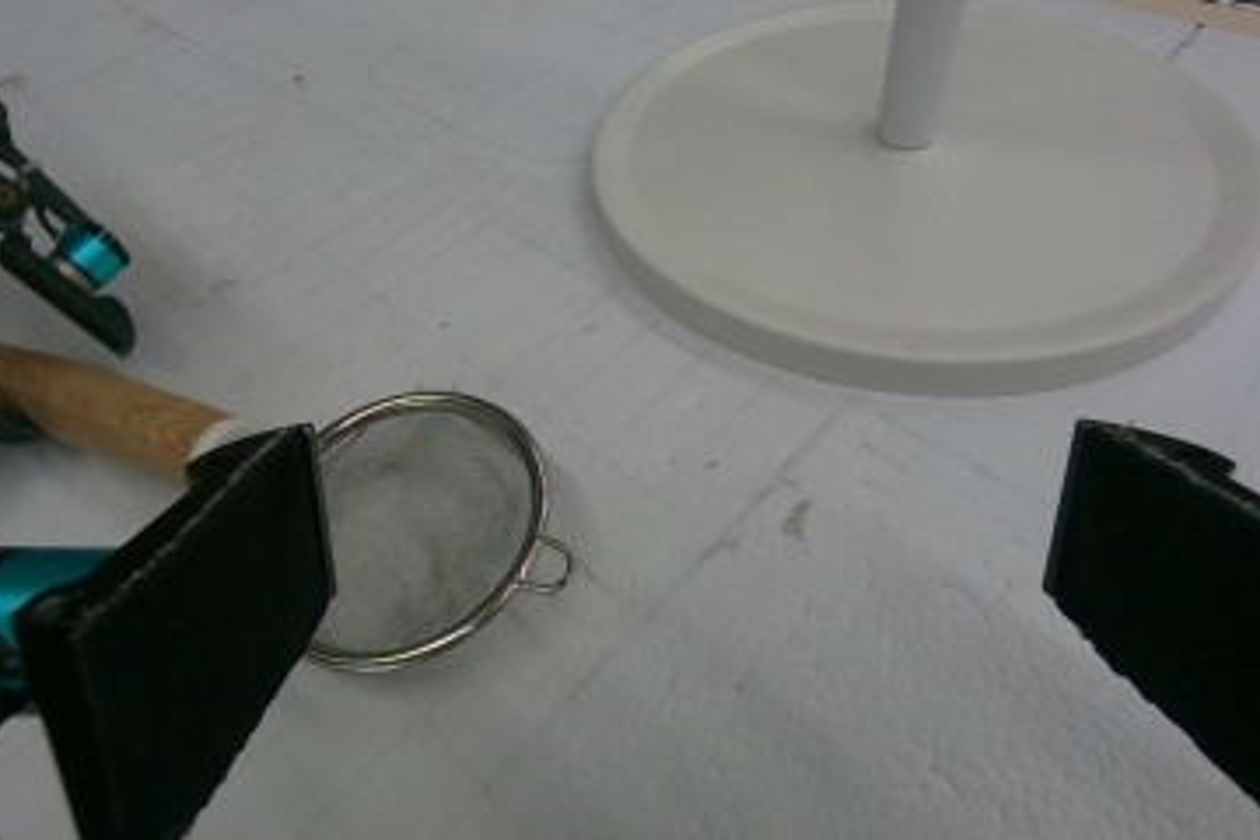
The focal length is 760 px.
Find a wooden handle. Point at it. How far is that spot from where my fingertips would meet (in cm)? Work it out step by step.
Where the fingertips would meet: pixel (664, 463), depth ≈ 11.2 cm
Wooden handle: pixel (103, 411), depth ≈ 19.2 cm
Ahead = object depth - fingertip depth = 19.2 - 11.2 = 8.0 cm
Right of the fingertips ≈ -13.6 cm
Down from the fingertips ≈ -0.9 cm
Straight-line distance = √(ahead² + right² + down²) = √(8.0² + (-13.6)² + (-0.9)²) = 15.8 cm
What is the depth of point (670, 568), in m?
0.168
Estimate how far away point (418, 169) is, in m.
0.286
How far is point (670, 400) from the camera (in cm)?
20.0
